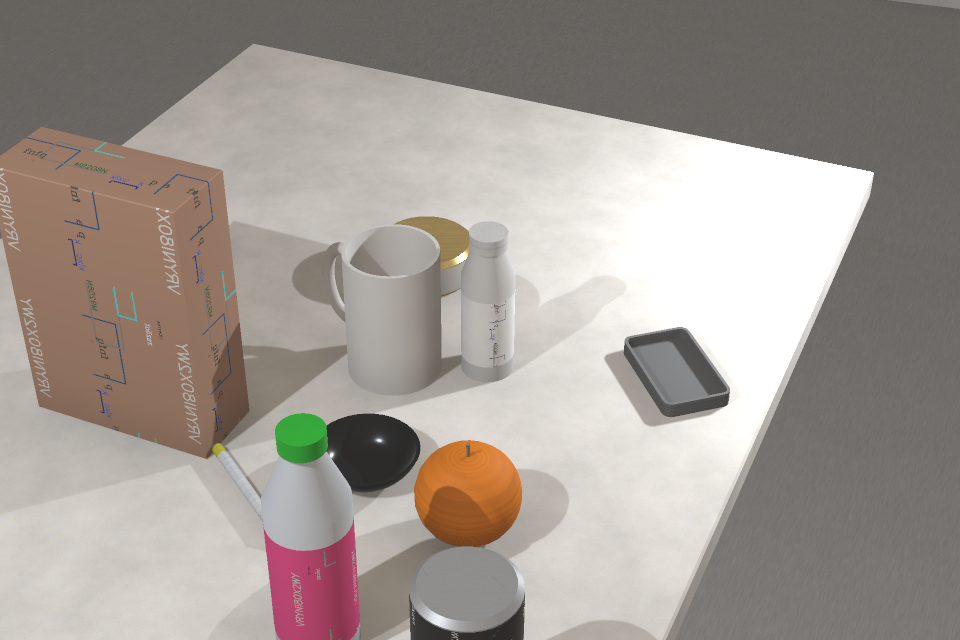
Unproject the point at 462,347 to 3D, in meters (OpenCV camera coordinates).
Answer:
(-0.014, 0.022, 1.186)

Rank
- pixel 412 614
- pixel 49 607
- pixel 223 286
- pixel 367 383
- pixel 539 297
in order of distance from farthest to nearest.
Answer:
pixel 539 297 → pixel 367 383 → pixel 223 286 → pixel 49 607 → pixel 412 614

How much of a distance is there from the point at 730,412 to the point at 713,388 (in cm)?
2.8

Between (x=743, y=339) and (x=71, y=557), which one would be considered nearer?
(x=71, y=557)

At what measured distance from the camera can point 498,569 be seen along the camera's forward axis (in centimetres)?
85.2

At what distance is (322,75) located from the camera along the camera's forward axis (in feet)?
5.325

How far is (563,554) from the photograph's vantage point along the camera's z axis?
1033mm

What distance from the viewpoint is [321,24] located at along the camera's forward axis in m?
3.534

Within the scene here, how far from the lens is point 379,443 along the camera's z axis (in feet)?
3.664

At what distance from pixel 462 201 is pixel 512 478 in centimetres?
45.6

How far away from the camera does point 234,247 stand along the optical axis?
1.346 m

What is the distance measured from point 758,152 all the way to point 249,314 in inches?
21.68

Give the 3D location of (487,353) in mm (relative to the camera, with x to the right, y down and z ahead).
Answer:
(6, 26, 1171)

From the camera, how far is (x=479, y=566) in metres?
0.854

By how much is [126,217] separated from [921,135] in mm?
2422

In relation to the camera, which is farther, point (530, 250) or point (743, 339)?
point (530, 250)

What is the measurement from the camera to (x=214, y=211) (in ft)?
3.391

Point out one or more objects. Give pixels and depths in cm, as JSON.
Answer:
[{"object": "tray", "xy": [676, 372], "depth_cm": 119.5}, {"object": "box", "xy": [125, 288], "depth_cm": 104.4}]
